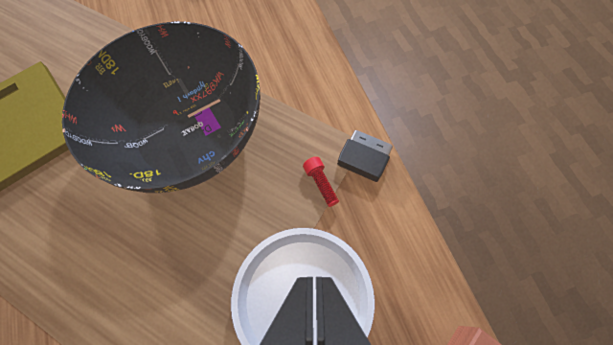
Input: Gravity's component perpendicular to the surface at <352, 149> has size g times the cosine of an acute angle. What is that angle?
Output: 0°.
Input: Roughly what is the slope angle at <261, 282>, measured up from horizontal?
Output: 0°.
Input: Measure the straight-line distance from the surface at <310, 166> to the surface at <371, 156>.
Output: 4.8 cm.
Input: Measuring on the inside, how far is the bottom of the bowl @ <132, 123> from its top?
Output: 4.9 cm.
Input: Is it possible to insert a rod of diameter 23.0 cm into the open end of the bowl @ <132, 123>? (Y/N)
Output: N.
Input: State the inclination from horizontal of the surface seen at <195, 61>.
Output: 54°.
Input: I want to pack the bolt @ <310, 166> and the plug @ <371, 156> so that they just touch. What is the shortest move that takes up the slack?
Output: 1.1 cm.
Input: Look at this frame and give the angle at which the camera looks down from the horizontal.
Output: 68°.
